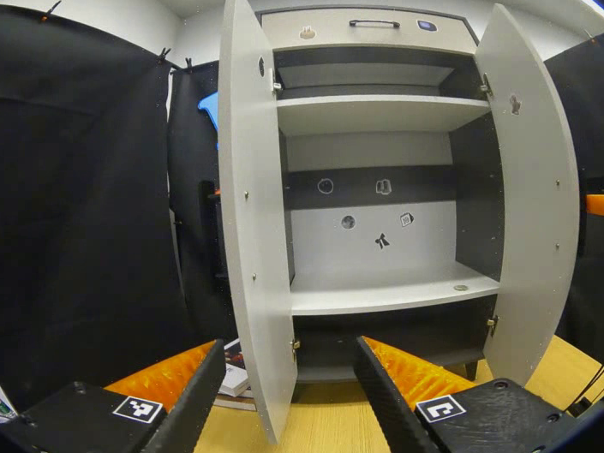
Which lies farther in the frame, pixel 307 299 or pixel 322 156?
pixel 322 156

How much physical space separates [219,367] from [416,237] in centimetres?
68.8

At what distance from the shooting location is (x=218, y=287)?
1024mm

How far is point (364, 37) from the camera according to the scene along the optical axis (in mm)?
430

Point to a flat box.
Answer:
(235,377)

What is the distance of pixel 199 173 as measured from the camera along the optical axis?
985 millimetres

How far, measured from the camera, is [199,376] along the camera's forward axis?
0.100 metres

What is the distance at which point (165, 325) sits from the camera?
3.015 ft

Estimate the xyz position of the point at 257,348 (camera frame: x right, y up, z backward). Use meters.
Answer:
(-0.047, -0.150, -0.268)

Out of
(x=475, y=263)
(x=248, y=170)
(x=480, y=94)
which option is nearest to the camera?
(x=248, y=170)

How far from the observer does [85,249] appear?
618 mm

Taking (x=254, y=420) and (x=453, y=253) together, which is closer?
(x=254, y=420)

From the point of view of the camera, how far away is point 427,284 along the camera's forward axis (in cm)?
55.5

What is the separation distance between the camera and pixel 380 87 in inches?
26.27

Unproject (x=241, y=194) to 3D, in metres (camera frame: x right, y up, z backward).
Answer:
(-0.057, 0.034, -0.252)

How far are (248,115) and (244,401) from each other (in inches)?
26.67

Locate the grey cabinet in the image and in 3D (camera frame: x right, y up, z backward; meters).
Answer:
(378,111), at (0.166, 0.277, -0.523)

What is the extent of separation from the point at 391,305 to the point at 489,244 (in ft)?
0.946

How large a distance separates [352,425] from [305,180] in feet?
2.320
